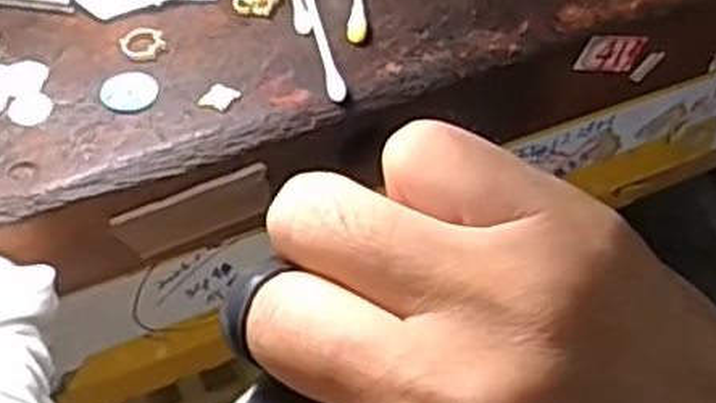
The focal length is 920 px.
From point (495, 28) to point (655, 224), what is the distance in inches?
10.06

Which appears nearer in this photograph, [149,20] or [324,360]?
[324,360]

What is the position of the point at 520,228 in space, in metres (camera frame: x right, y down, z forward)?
(0.030, 0.005, 0.167)

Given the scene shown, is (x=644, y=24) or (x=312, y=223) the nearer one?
(x=312, y=223)

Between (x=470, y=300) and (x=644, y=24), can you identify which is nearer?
(x=470, y=300)

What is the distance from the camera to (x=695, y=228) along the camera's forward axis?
1.504 feet

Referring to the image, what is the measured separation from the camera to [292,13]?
0.918 feet

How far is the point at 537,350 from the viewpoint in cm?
15.5

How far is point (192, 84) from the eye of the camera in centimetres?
26.4

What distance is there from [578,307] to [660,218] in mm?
353

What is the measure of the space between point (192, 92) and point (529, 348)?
14.2 centimetres

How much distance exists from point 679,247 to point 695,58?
0.189 meters

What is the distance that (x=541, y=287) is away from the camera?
15.9 cm

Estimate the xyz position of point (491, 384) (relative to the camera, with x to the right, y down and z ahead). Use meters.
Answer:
(0.022, 0.029, 0.151)

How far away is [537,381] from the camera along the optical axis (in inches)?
5.96

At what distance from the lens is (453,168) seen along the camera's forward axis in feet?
0.570

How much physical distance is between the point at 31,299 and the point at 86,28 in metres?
0.087

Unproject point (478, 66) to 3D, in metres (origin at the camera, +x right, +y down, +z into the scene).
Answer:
(0.036, -0.040, 0.271)

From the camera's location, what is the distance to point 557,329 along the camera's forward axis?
0.512ft

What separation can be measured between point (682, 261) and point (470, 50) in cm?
26.1

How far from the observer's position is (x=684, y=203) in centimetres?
46.5
